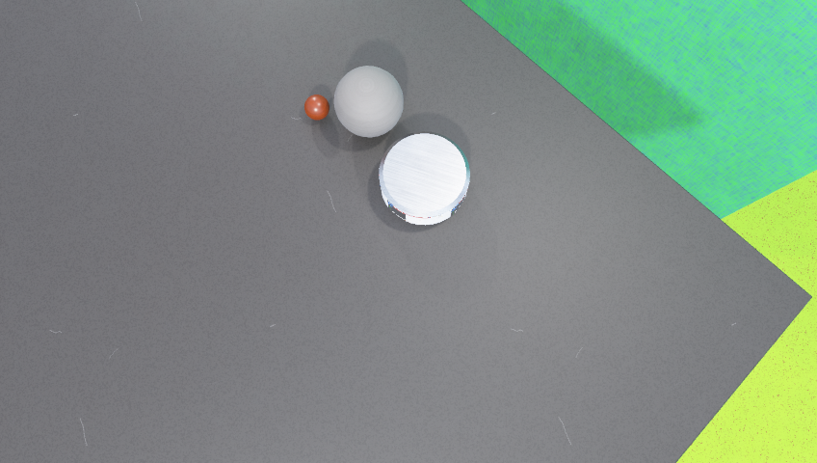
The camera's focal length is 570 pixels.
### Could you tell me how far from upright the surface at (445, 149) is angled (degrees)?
90

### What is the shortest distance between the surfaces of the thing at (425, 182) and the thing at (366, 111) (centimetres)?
1.4

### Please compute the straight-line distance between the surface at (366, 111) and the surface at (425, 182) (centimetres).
8.4

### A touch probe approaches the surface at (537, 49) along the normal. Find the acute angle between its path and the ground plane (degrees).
0

